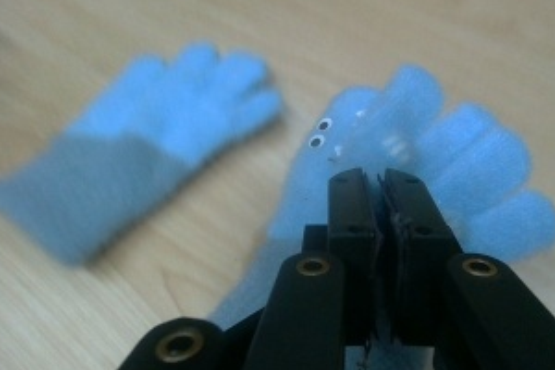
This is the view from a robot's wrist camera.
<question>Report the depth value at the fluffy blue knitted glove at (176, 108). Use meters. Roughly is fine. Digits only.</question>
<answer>0.19</answer>
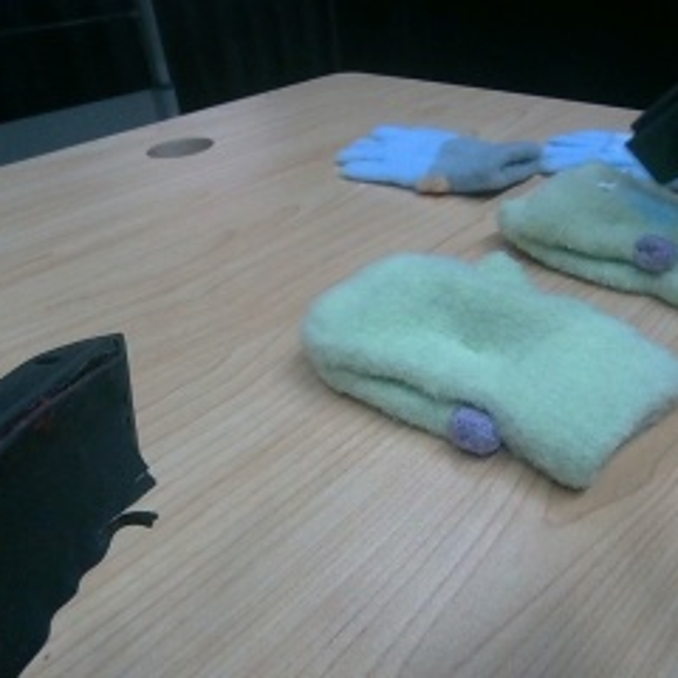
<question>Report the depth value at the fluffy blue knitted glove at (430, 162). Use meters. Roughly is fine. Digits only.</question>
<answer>0.36</answer>
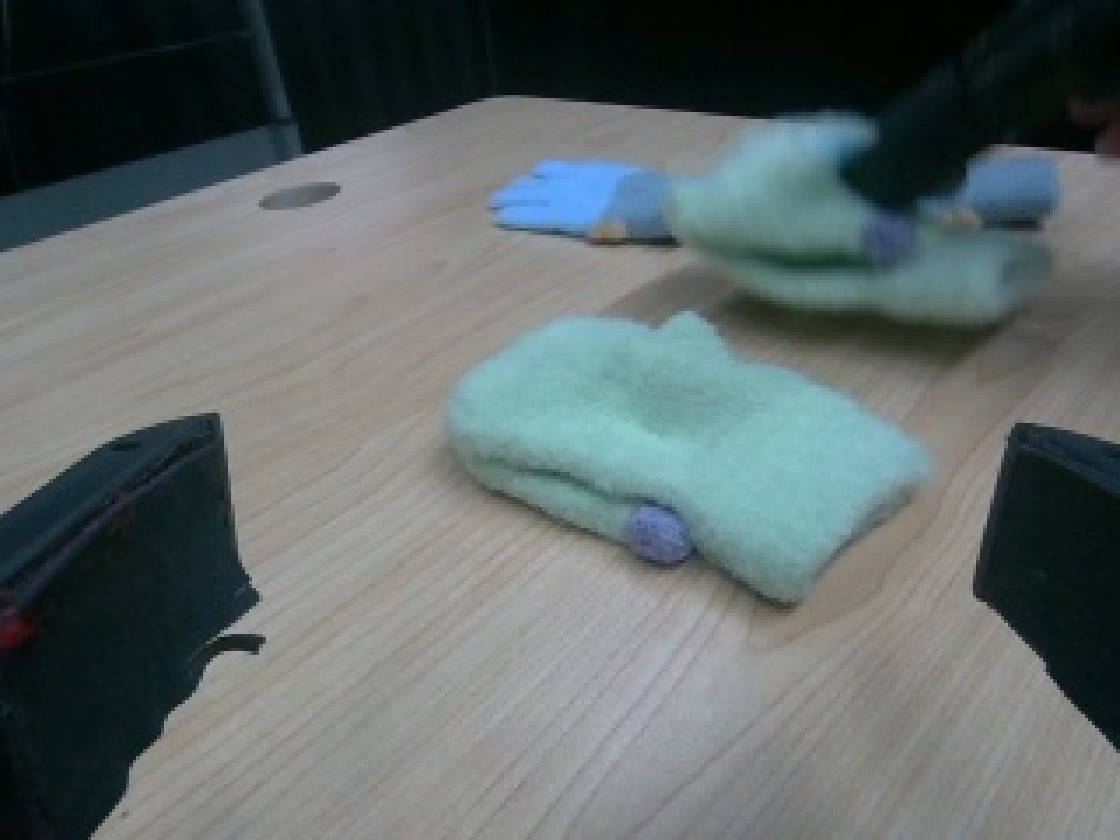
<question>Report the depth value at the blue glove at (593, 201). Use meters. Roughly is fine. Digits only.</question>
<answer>0.37</answer>
